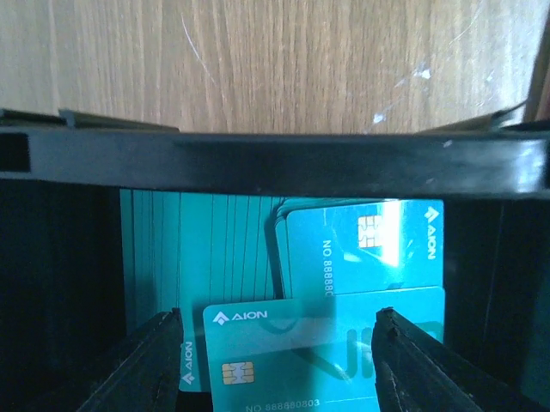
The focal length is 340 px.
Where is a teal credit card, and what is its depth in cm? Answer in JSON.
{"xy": [382, 245], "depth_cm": 11.4}
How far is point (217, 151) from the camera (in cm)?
5.5
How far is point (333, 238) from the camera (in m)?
0.12
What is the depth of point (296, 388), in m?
0.12
